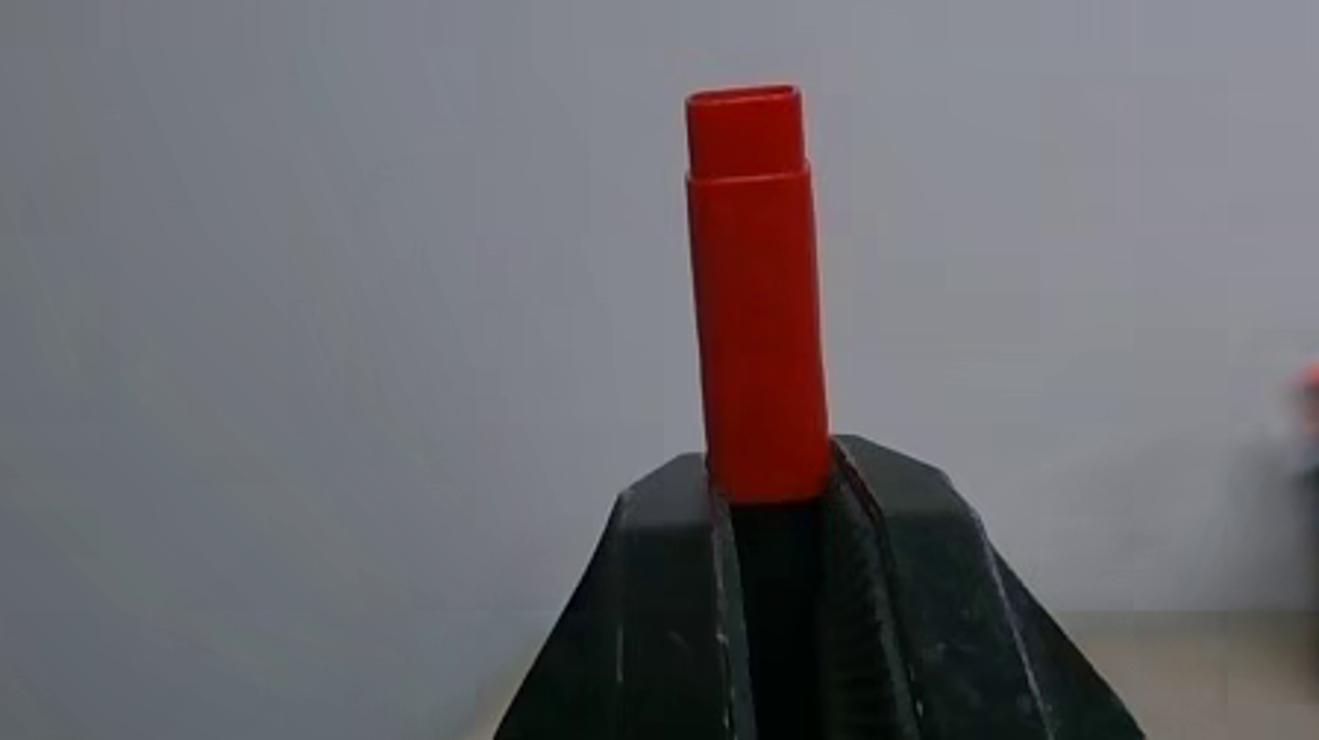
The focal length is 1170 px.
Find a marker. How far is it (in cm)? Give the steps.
Position in the image: (753, 292)
Edges: (743, 91), (772, 504)
Apparent span = √((772 − 743)² + (504 − 91)²) = 414 px
Actual span ≈ 3.2 cm
Distance = focal length × actual span / apparent span = 1170 × 3.2 / 414 = 9.0 cm
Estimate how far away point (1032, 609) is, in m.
0.07
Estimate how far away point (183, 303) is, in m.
0.87
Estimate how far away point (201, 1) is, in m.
0.82
